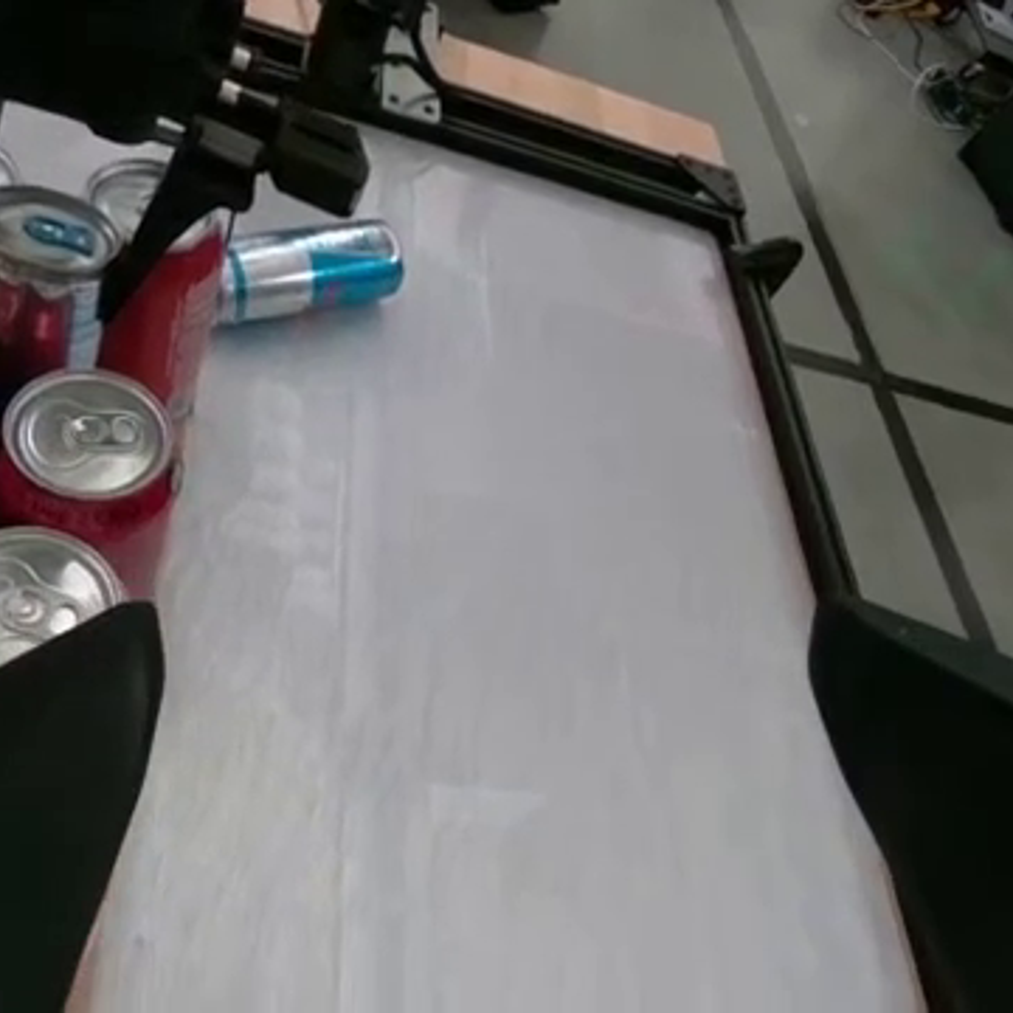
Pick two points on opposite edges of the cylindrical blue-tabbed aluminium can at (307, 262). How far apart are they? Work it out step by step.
True size: about 5.0 cm
Edges: (302, 228), (314, 308)
Size in pixels = sqrt((314 - 302)^2 + (308 - 228)^2) = 81 px
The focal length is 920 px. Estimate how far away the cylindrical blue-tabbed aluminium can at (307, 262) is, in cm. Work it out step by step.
Distance from the camera = focal length * true size / size in pixels = 920 * 5.0 / 81 = 56.8 cm
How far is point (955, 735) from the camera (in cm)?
8.4
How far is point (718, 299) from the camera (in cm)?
77.4
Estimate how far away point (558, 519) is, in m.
0.58
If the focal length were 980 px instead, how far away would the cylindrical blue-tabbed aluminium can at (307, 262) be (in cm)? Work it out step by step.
Distance from the camera = focal length * true size / size in pixels = 980 * 5.0 / 81 = 60.5 cm
